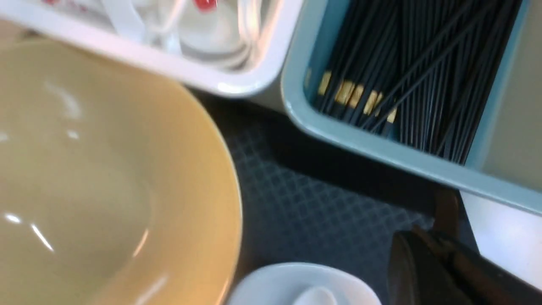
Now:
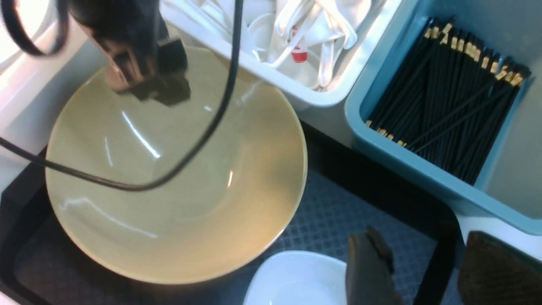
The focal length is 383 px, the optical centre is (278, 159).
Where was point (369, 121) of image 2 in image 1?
[327, 74]
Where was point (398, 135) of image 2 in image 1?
[370, 83]
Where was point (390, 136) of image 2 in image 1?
[359, 89]
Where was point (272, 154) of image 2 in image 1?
[194, 172]
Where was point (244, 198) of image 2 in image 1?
[173, 230]
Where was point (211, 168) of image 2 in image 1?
[121, 194]
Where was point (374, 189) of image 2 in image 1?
[347, 168]
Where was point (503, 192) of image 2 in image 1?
[515, 140]
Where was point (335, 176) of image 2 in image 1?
[294, 161]
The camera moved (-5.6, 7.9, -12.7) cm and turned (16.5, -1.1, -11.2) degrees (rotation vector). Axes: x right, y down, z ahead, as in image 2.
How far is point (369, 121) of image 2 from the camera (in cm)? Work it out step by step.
Same point in image 1: (327, 74)
Lens distortion: small
Corrected for the turn = (327, 74) rotated by (-16.5, 1.1, 11.2) degrees = (338, 197)
Shift in y = 197 − 121 = 76 px
Pixels from centre = 197 − 159 = 38 px
Depth = (focal length × move down − pixels from centre × move ahead) ÷ shift = (383 × 7.9 − 38 × (-12.7)) ÷ 76 = (3025.7 − (-482.6)) ÷ 76 = 3508.3 ÷ 76 = 46.2 cm
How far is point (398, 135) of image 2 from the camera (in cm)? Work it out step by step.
Same point in image 1: (370, 83)
Lens distortion: small
Corrected for the turn = (370, 83) rotated by (-16.5, 1.1, 11.2) degrees = (379, 214)
Shift in y = 214 − 135 = 79 px
Pixels from centre = 214 − 159 = 55 px
Depth = (focal length × move down − pixels from centre × move ahead) ÷ shift = (383 × 7.9 − 55 × (-12.7)) ÷ 79 = (3025.7 − (-698.5)) ÷ 79 = 3724.2 ÷ 79 = 47.1 cm
